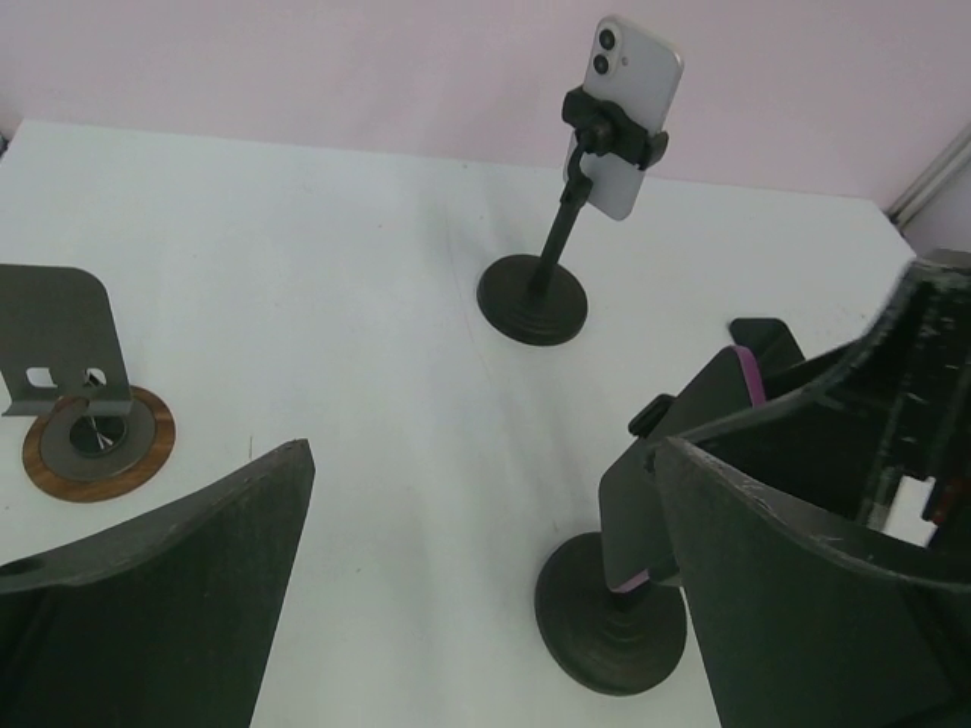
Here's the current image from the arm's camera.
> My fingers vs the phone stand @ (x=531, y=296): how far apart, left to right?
Right 0.044 m.
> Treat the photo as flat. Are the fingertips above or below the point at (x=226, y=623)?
Above.
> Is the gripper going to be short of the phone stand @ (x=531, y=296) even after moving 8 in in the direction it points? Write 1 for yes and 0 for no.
1
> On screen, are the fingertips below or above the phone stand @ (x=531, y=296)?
Below.
